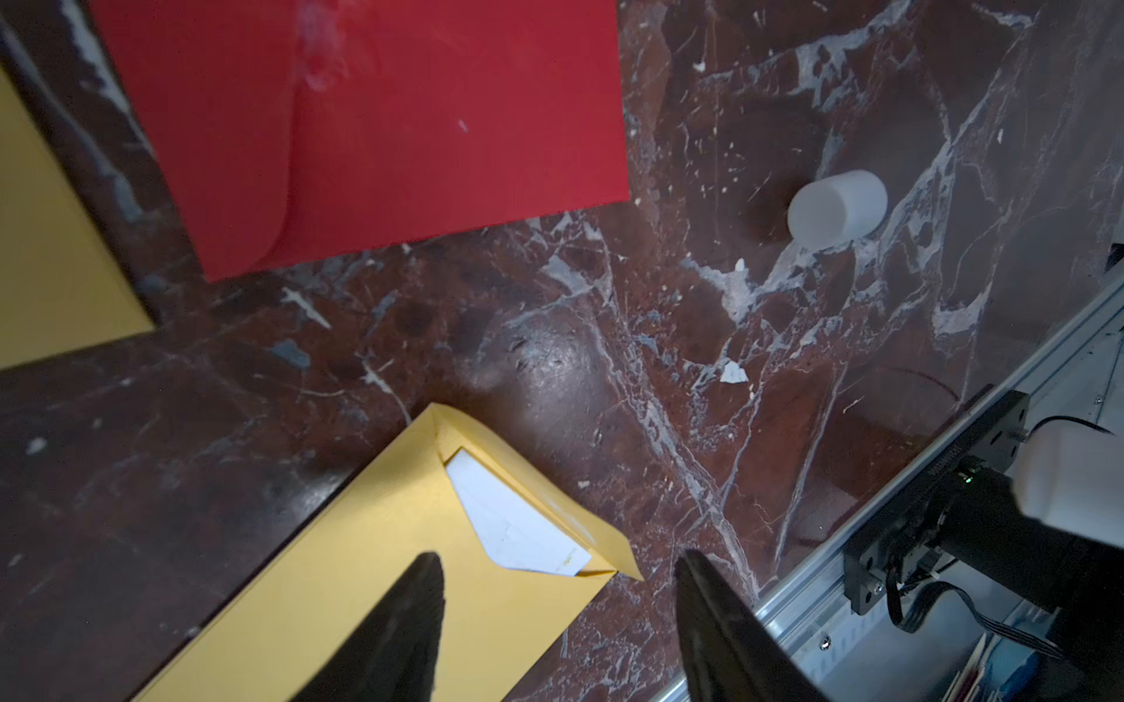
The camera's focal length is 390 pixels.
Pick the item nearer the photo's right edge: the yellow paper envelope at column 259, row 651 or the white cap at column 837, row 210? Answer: the white cap
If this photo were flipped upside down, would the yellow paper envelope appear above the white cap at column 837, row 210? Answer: yes
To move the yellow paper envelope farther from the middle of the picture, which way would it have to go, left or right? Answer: left
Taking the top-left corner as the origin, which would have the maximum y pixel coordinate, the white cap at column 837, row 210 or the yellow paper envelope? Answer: the yellow paper envelope
